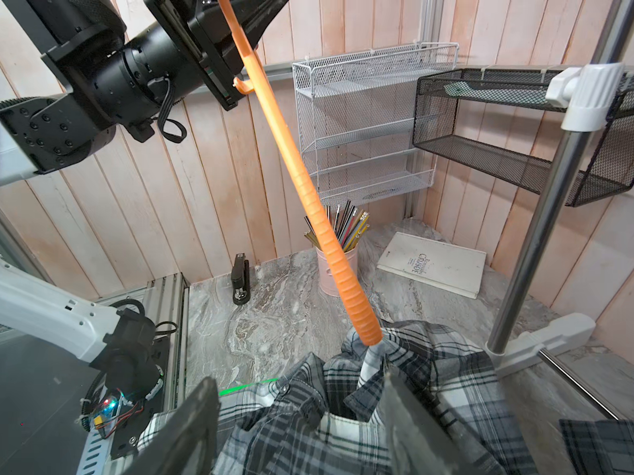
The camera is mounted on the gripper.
Report the distance the grey checked shirt located at <349, 438> lies ahead of the fingertips along the gripper's heading. No need to be exact. Tell me briefly.
Something like 7cm.
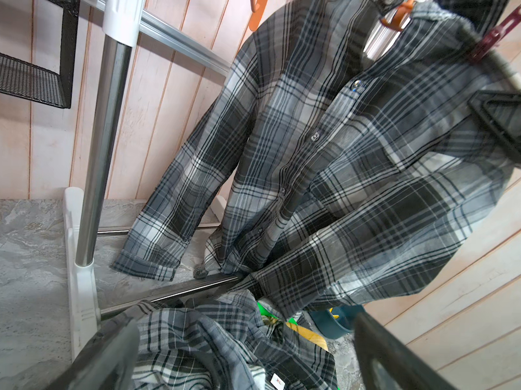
Report the distance the mauve clothespin located at <497, 33> lies ahead of the fingertips along the gripper's heading. No need to be exact. Tell me briefly.
Something like 20cm.
